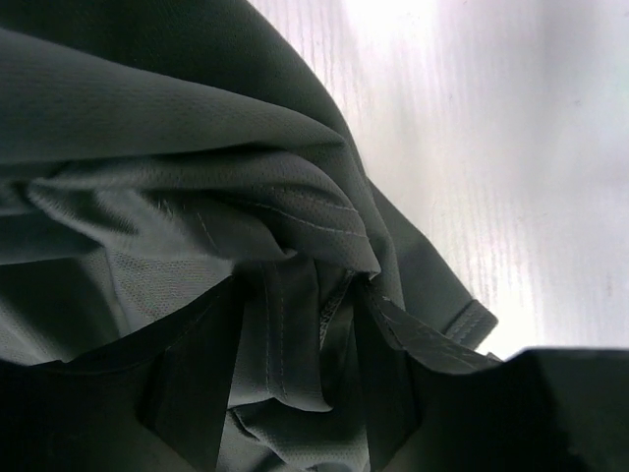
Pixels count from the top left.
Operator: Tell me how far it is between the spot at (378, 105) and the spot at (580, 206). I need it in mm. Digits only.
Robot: 96
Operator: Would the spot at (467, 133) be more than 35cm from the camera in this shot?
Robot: no
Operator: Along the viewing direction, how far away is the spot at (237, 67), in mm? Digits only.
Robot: 113
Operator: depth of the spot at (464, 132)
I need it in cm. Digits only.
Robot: 16.0
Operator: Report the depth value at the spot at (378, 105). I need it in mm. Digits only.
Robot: 162
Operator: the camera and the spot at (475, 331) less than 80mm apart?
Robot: no
